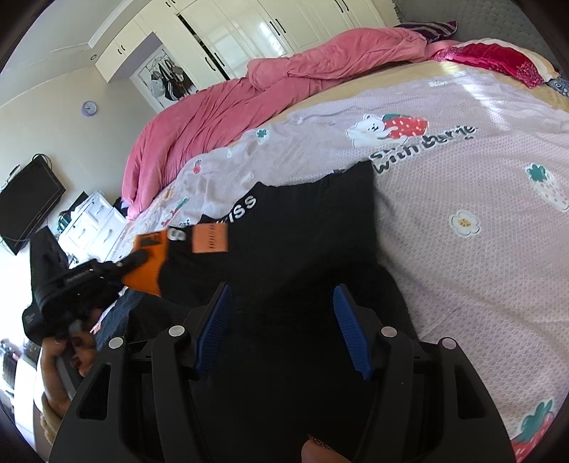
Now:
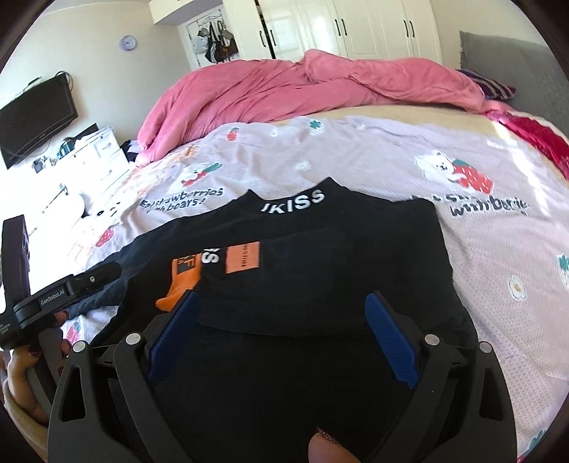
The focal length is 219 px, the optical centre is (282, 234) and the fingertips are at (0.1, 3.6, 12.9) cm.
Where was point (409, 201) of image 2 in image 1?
[327, 177]
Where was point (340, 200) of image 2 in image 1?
[268, 199]
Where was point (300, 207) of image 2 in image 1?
[238, 216]
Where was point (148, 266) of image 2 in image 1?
[144, 297]
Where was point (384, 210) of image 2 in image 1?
[304, 194]
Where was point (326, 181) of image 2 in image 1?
[255, 186]
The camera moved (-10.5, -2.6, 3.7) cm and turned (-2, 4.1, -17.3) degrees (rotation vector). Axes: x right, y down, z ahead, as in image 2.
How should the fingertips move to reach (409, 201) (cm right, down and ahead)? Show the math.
In image 1: (327, 177)
Lens distortion: too large to triangulate
Depth ≈ 25.2 cm
Right of the camera ≈ 16.8 cm
Down from the camera ≈ -4.3 cm
From the fingertips = (right, down, depth) - fingertips = (16.8, -4.3, 25.2) - (0.1, 3.6, 12.9) = (16.7, -7.9, 12.3) cm
Is that point where the fingertips would close? no
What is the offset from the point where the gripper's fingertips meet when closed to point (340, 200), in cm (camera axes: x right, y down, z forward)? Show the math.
In image 1: (268, 199)
Lens distortion: small
With the camera's turn undone = (268, 199) rotated by (2, -4.1, 17.3) degrees = (265, 186)
Disparity in x = 265 - 340 = -75 px
Pixels from centre = 265 - 282 = -17 px
Depth = (focal length * move right - pixels from centre * move ahead) / disparity = (219 * (-10.5) - (-17) * 3.7) / (-75) = (-2299.5 - (-62.9)) / (-75) = -2236.6 / (-75) = 29.8 cm
Right of the camera ≈ 8.1 cm
Down from the camera ≈ -4.8 cm
From the fingertips = (right, down, depth) - fingertips = (8.1, -4.8, 29.8) - (0.1, 3.6, 12.9) = (8.0, -8.4, 16.9) cm
Is that point where the fingertips would close? no
